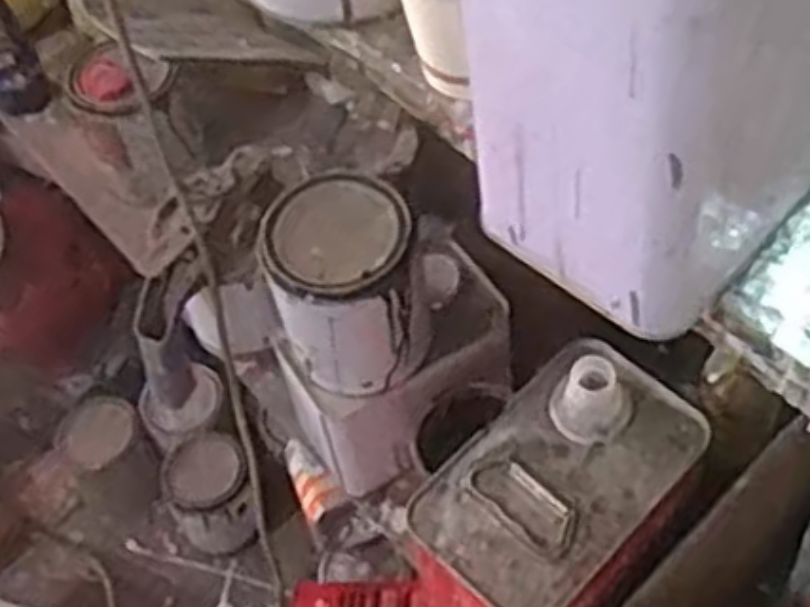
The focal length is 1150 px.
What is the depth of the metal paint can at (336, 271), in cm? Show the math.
Edge pixels: (336, 171), (336, 395)
True size ≈ 16.1 cm
Apparent size = 395 - 171 = 224 px
Distance = focal length * true size / apparent size = 1150 * 16.1 / 224 = 82.7 cm
